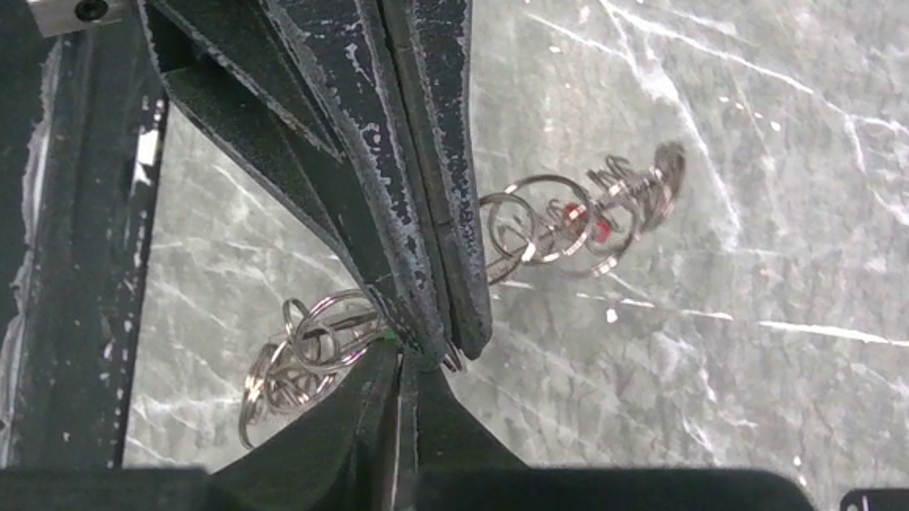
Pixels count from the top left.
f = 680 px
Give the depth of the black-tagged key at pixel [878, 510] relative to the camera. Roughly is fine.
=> 35 centimeters
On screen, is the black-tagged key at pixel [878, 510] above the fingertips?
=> no
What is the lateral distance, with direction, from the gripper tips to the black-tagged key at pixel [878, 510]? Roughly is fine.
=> 24 centimeters to the right
